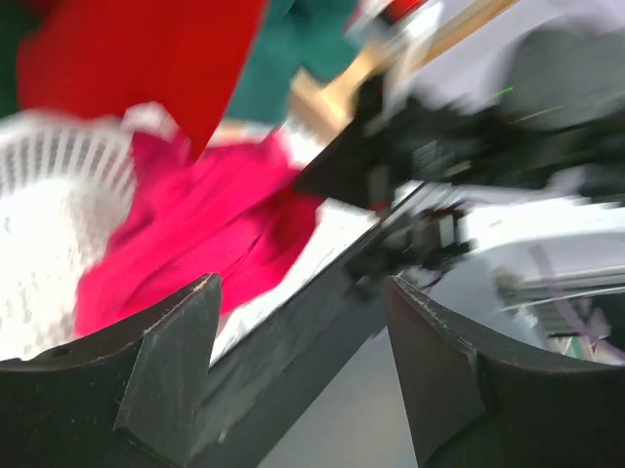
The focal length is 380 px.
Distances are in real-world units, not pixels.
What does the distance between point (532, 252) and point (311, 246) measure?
1.665 feet

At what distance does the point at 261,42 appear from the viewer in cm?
48.5

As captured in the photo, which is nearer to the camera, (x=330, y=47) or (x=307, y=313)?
(x=307, y=313)

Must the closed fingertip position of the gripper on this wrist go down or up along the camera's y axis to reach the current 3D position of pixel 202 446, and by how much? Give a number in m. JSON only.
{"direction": "down", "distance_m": 0.195}

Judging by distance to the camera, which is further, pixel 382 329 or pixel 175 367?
pixel 382 329

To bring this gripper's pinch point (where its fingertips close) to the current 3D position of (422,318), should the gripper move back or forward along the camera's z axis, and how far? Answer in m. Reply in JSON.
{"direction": "back", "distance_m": 0.047}

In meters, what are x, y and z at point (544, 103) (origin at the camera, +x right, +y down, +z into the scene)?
(0.121, -0.068, 0.191)

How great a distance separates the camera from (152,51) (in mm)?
233

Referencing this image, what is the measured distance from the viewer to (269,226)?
0.341 m

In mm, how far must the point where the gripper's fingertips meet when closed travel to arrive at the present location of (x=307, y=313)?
360

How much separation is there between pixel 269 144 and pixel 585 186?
239 mm

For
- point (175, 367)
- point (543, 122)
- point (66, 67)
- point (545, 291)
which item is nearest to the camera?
point (175, 367)

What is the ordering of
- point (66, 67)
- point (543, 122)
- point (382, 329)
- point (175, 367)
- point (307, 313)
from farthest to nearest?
point (382, 329)
point (307, 313)
point (66, 67)
point (543, 122)
point (175, 367)

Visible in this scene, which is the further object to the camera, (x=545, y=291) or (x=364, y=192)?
(x=545, y=291)

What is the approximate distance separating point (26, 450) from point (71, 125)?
318mm

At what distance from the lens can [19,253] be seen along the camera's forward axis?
33.0 cm

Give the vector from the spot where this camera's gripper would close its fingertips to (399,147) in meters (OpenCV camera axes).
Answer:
(0.068, -0.081, 0.118)

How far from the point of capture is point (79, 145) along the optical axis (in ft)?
1.092

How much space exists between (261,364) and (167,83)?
31.9 cm

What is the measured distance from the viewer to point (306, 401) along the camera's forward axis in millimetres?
471

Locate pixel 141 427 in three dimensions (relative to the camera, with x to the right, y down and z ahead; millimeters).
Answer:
(-34, 40, 79)

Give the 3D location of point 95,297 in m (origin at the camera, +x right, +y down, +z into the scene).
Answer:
(-0.146, 0.042, 0.264)

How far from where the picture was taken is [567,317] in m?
0.952

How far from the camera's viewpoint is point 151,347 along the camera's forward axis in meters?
0.084

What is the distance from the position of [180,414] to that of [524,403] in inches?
3.37

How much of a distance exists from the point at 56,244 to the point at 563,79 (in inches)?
15.71

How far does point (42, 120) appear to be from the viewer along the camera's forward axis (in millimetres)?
290
